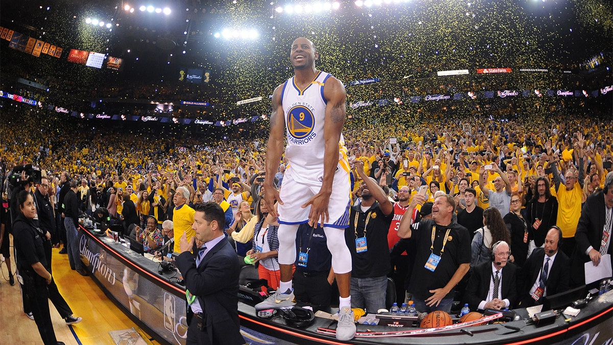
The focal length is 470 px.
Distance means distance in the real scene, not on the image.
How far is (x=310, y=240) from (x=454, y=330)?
1.52 m

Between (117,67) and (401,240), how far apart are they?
28058 mm

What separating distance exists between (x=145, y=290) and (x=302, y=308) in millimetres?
2498

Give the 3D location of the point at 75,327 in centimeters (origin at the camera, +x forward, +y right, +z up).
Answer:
(558, -275, -185)

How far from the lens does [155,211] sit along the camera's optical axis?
345 inches

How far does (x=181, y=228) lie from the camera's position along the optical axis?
572cm

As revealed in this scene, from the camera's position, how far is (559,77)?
90.9ft

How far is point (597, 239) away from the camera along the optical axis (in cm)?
402

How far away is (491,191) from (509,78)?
24.4 meters

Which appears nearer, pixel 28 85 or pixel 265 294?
pixel 265 294

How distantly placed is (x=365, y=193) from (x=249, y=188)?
163 inches

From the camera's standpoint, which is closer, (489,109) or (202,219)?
(202,219)

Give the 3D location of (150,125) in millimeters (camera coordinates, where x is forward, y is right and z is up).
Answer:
(32031, -10646, 3182)

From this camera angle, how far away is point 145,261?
16.6ft

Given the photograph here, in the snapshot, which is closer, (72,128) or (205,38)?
(205,38)

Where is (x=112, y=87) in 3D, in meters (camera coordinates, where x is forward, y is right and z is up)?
(30.08, -12.46, 5.48)

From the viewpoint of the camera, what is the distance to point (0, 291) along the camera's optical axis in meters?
7.01

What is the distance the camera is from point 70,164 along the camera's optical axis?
2205 centimetres

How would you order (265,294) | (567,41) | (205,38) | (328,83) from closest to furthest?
(328,83)
(265,294)
(205,38)
(567,41)

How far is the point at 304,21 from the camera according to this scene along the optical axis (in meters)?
23.1

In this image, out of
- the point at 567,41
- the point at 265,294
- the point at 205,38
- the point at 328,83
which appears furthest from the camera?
the point at 567,41

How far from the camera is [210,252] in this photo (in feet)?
10.1

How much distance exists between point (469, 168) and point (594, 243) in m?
4.15
